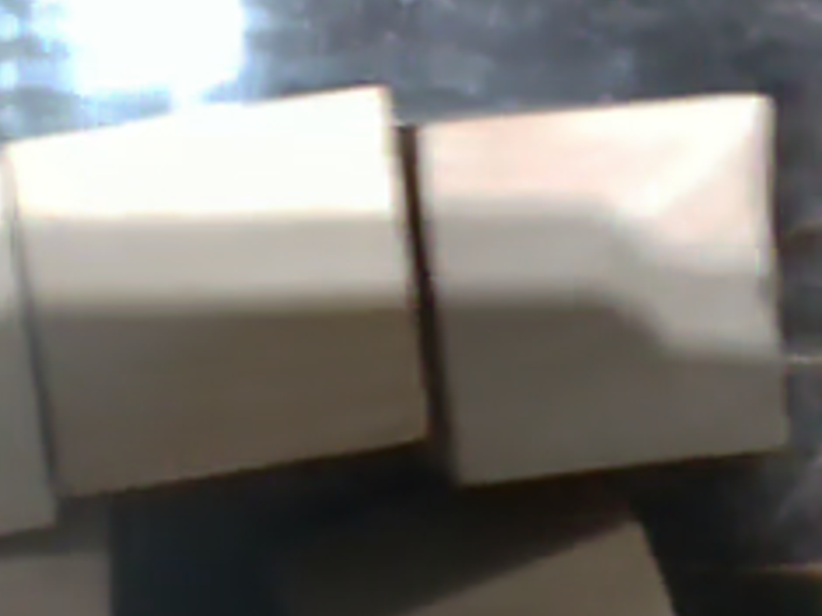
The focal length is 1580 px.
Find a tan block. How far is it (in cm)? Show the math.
Location: (599, 208)
Opposite edges: (591, 108), (627, 463)
Size in the image = sqrt((627 - 591)**2 + (463 - 108)**2) = 357 px
Real size ~ 4.8 cm
Distance = focal length * real size / size in the image = 1580 * 4.8 / 357 = 21.2 cm
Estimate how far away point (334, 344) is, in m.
0.209
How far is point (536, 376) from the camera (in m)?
0.213
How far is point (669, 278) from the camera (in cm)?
21.3
